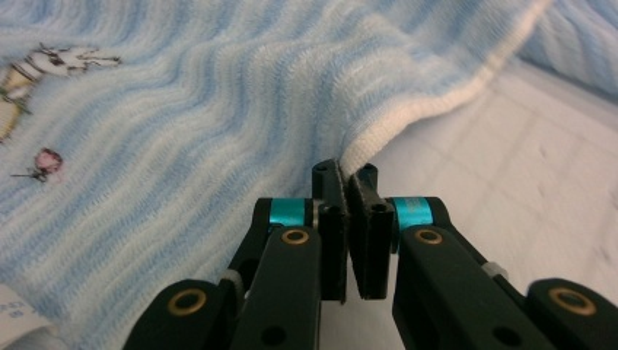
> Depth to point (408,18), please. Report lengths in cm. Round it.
It's roughly 17 cm from the lens.
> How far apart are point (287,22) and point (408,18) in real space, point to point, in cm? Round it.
Just about 7 cm.
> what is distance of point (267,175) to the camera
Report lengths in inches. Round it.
That's 5 in.
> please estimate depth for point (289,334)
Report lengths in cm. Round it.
I'd estimate 5 cm.
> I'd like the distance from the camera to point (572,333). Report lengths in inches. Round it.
Its depth is about 2 in.
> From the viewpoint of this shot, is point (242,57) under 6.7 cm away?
nope
